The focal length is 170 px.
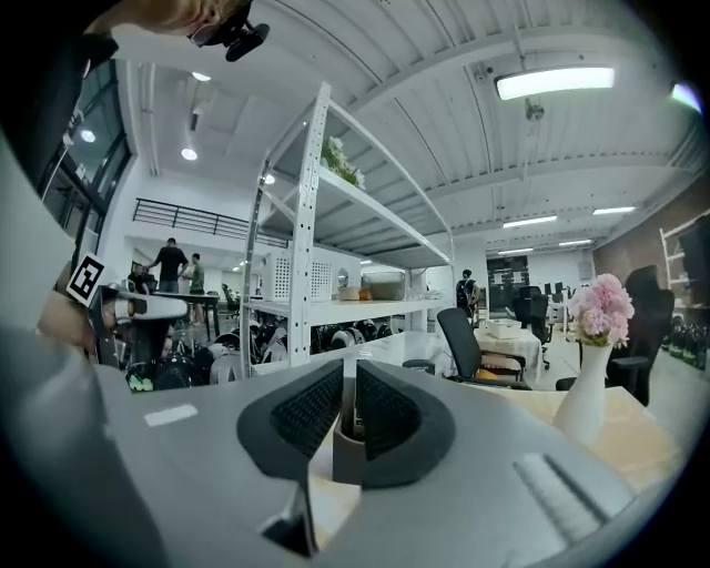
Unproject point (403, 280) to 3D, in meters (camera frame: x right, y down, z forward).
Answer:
(0.451, 0.014, 1.420)

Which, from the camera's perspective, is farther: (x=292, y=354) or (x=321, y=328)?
(x=321, y=328)

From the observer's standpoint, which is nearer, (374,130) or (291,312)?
(291,312)

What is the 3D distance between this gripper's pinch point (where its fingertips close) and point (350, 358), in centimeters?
107.4

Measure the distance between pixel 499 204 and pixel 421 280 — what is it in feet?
8.89

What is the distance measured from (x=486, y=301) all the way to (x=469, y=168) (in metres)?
3.73

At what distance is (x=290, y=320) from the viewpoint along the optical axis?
37.2cm

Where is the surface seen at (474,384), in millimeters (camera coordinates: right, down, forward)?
(583, 502, 615)

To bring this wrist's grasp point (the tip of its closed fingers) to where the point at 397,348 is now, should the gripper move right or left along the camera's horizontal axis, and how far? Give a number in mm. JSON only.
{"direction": "right", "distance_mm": 392}

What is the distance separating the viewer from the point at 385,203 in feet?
4.54

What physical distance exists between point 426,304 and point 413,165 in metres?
2.15

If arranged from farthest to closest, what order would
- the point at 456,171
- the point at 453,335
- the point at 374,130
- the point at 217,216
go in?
the point at 217,216
the point at 456,171
the point at 374,130
the point at 453,335

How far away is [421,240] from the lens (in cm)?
102.6

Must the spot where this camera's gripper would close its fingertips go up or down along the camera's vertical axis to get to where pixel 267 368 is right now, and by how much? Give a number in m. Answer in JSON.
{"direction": "down", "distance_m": 0.432}

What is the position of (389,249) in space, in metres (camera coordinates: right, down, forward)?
(0.318, -0.242, 1.351)

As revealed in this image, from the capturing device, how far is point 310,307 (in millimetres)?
405

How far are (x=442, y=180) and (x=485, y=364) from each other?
8.759 ft

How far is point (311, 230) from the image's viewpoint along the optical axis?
42.8 cm

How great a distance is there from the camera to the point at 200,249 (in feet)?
15.10

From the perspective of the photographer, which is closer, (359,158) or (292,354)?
(292,354)

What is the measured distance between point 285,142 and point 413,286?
2098 millimetres

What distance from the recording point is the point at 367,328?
216.5 centimetres

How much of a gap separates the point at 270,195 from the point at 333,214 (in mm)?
300

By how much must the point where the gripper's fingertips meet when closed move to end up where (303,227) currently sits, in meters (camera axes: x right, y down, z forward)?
(-0.114, -0.182, 0.304)

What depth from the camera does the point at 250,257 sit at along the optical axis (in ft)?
2.69

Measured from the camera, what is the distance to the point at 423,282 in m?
2.16

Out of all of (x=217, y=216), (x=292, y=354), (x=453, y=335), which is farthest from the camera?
(x=217, y=216)
